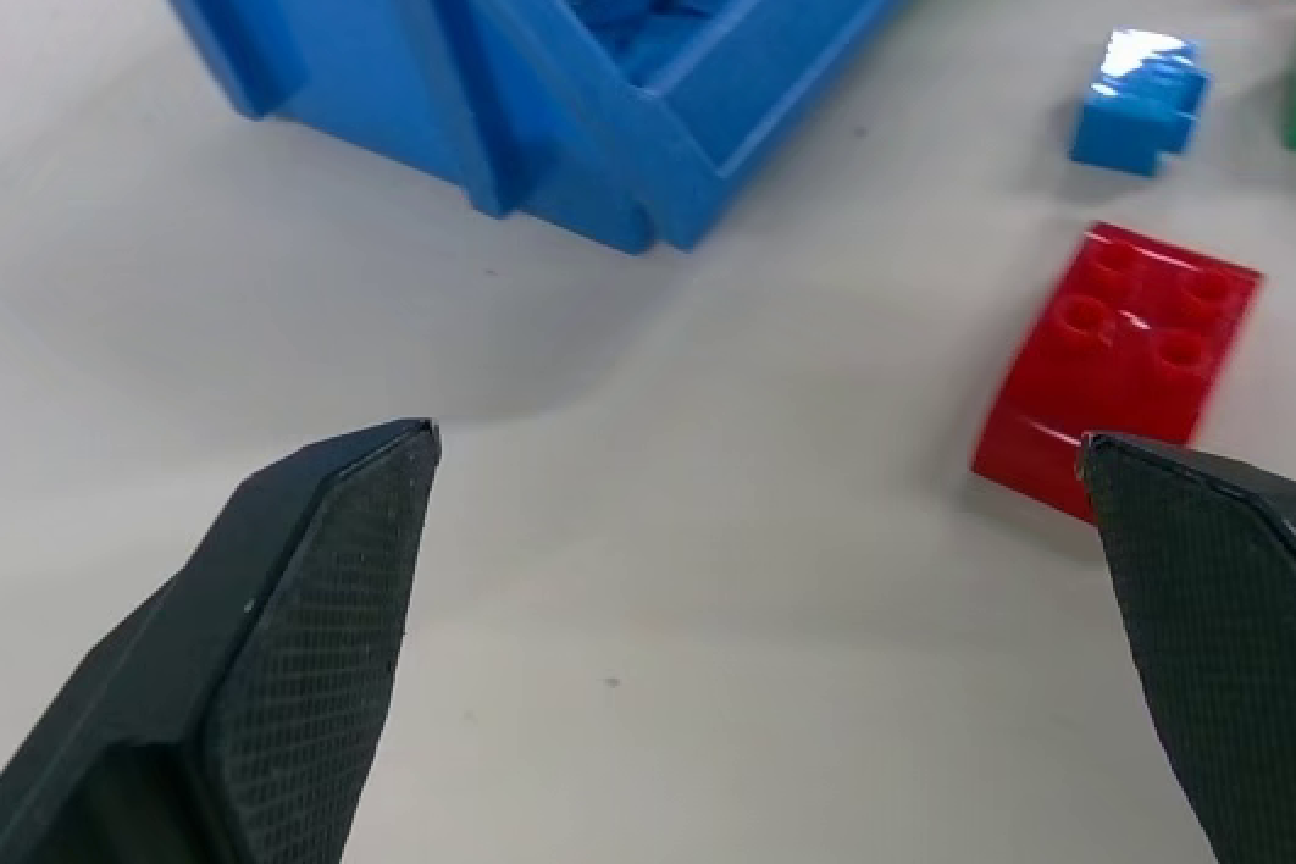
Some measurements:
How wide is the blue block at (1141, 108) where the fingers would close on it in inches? 0.9
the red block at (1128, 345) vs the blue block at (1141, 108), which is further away blue block
